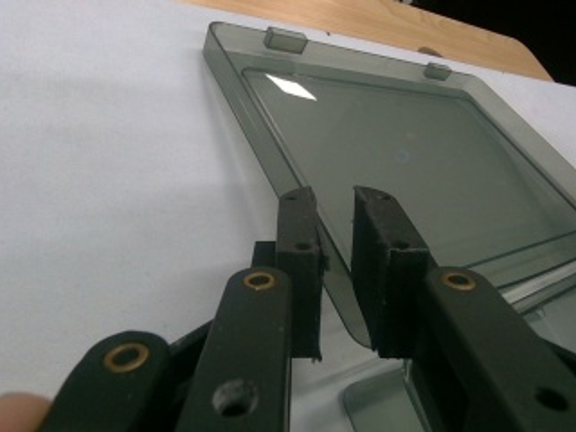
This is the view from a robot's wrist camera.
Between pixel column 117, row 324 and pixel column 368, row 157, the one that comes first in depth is pixel column 117, row 324.
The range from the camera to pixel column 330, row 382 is 11.3 cm.
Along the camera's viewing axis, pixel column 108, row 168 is 11.6 cm out.
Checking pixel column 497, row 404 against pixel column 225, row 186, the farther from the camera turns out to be pixel column 225, row 186.
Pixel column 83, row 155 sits 11.4 cm from the camera.
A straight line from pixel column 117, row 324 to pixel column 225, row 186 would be 5.6 cm long.
